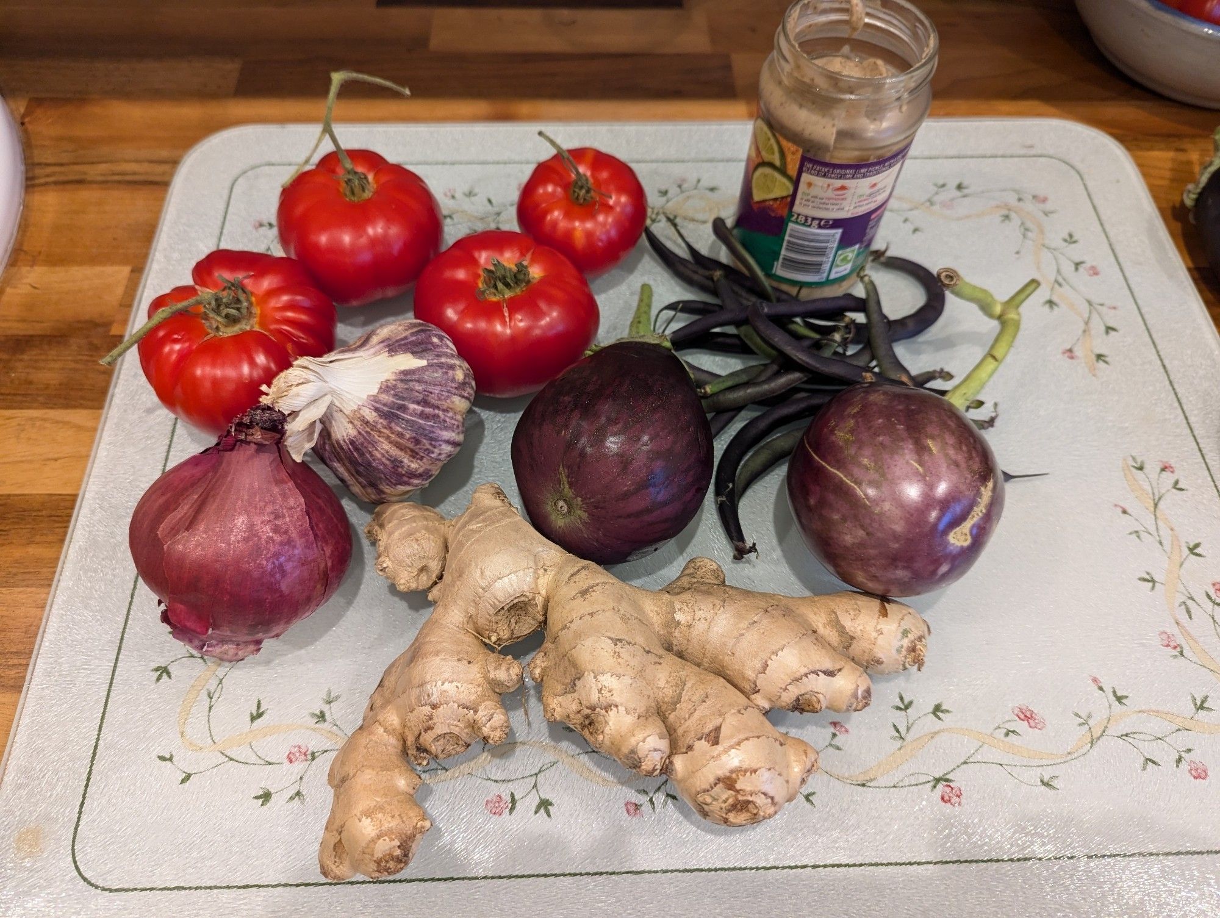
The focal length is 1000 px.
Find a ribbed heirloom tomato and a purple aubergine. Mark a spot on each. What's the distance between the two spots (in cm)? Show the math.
Ribbed heirloom tomato: at (230, 335), depth: about 36.1 cm
Purple aubergine: at (615, 453), depth: about 33.0 cm
Offset across the image: about 14.5 cm
Depth offset = 36.1 - 33.0 = 3.1 cm
Total distance = sqrt(offset across the image^2 + depth offset^2) = sqrt(14.5^2 + 3.1^2) = 14.8 cm
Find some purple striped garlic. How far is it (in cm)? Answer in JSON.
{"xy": [379, 409], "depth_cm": 34.4}
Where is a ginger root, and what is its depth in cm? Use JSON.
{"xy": [596, 675], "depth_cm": 31.0}
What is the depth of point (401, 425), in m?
0.348
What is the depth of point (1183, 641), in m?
0.370
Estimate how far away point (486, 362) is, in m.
0.380
